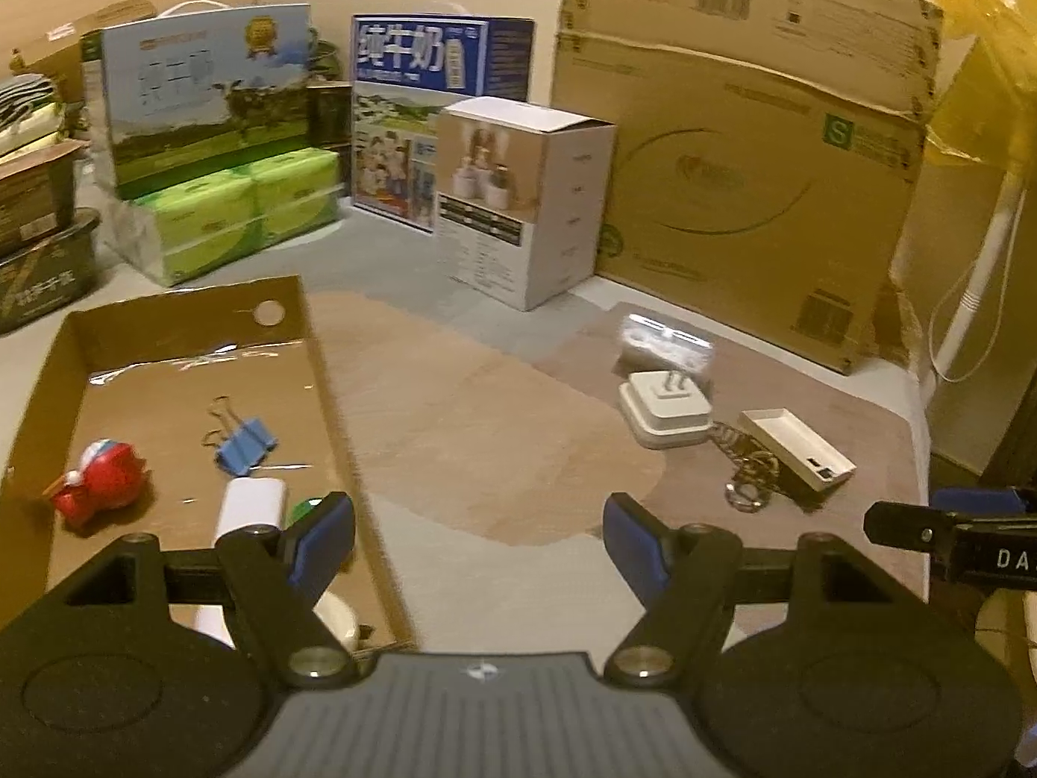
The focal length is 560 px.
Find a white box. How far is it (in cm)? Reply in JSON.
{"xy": [523, 171], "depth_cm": 47.2}
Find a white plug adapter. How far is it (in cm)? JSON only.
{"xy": [664, 407], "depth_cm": 39.2}
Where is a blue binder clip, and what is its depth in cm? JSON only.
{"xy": [241, 444], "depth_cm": 34.1}
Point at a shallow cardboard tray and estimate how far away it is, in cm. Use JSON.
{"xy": [137, 370], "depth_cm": 40.8}
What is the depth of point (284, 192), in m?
0.61
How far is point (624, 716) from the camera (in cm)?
5.0
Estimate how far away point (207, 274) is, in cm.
56.4
